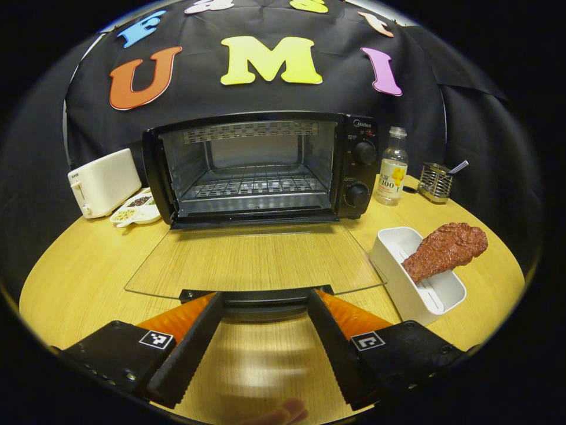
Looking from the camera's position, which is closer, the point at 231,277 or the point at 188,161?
the point at 231,277

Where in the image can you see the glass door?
[254, 259]

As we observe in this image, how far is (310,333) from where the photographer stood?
5.62 inches

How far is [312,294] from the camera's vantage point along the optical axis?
13.6 cm

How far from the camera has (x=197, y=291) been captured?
0.141 m

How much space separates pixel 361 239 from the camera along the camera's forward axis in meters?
0.268

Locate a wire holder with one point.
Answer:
(436,182)

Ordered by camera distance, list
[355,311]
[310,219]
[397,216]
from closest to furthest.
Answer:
1. [355,311]
2. [310,219]
3. [397,216]

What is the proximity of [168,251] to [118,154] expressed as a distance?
37.5 cm

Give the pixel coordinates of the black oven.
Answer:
(260, 167)

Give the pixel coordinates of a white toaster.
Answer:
[102, 183]

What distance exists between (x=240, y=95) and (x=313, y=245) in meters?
0.533

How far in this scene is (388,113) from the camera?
1.731 ft

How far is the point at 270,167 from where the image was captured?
44.0 cm

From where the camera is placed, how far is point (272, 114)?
0.198m

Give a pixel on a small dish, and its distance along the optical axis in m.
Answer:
(137, 207), 0.334 m

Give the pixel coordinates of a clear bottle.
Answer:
(392, 173)

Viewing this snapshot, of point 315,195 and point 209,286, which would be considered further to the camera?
point 315,195

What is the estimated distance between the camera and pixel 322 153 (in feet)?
0.960

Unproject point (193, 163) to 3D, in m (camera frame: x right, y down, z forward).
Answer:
(-0.173, -0.110, 0.325)

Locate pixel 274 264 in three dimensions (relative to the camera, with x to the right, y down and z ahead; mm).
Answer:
(-10, 75, 229)

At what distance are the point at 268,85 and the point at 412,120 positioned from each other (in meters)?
0.566

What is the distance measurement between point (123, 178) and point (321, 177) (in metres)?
0.507
